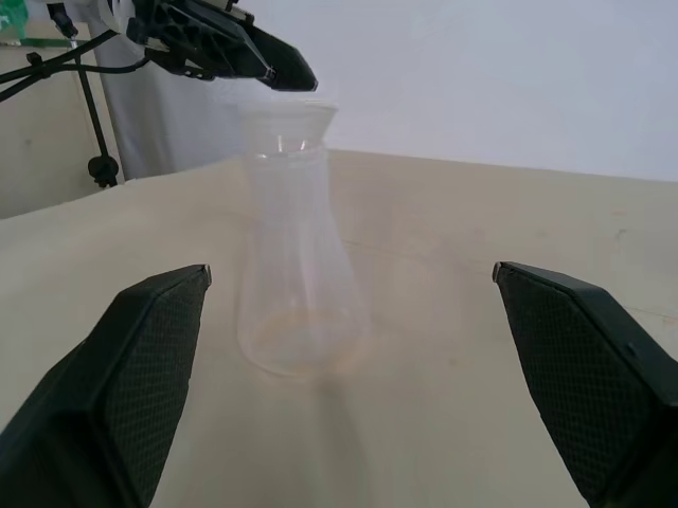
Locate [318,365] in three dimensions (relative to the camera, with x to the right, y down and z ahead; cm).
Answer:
(-0.9, 7.0, 26.2)

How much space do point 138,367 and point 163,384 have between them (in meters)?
0.01

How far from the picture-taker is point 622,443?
0.200ft

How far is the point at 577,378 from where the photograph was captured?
7.0cm

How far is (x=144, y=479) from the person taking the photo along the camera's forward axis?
2.61 inches

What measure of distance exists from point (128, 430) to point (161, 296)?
0.02m

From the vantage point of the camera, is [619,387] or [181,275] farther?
[181,275]

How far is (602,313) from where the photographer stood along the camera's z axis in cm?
6.8

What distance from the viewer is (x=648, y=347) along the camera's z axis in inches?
2.46

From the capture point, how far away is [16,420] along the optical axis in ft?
0.18

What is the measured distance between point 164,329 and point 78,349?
0.046 feet

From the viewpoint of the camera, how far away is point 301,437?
0.691 ft

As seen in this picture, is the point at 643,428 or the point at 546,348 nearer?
the point at 643,428

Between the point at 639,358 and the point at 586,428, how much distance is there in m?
0.02

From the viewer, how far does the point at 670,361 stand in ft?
0.20

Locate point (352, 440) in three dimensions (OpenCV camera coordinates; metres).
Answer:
(0.010, 0.093, 0.206)
